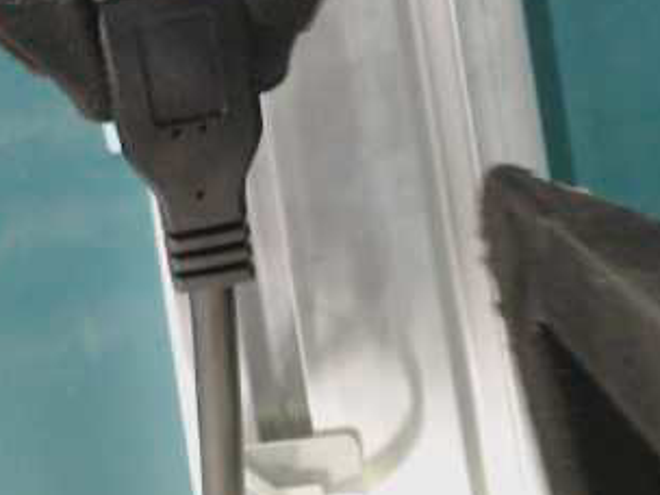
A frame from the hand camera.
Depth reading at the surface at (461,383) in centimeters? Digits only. 21.2
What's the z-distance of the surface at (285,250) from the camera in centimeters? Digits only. 20.9
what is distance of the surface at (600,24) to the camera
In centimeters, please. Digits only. 23.5
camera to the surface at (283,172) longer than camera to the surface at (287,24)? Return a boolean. True
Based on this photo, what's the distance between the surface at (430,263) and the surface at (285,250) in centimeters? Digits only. 2.2
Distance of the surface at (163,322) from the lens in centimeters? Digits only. 23.4
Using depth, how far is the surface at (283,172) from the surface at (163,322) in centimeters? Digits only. 4.1
